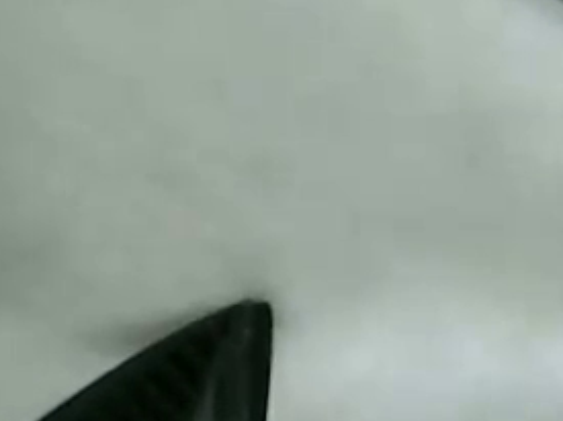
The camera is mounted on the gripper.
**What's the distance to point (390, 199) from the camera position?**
147 mm

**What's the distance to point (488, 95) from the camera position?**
139 mm

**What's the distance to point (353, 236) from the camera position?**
150 mm

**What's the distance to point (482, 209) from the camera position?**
147 mm

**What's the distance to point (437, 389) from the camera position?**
160 mm

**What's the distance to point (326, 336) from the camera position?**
158 mm

